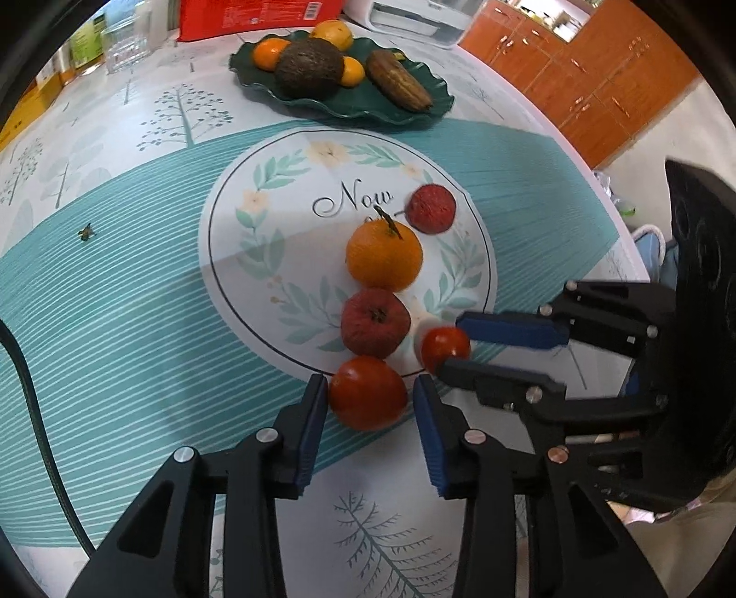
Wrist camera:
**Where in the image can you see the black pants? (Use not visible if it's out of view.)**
not visible

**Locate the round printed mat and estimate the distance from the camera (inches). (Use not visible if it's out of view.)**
(258, 258), 5.7 in

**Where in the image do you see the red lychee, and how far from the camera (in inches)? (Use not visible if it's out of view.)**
(431, 209), 6.4 in

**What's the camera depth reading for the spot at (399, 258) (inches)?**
5.2 in

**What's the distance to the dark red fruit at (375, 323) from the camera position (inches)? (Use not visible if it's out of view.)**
4.9 in

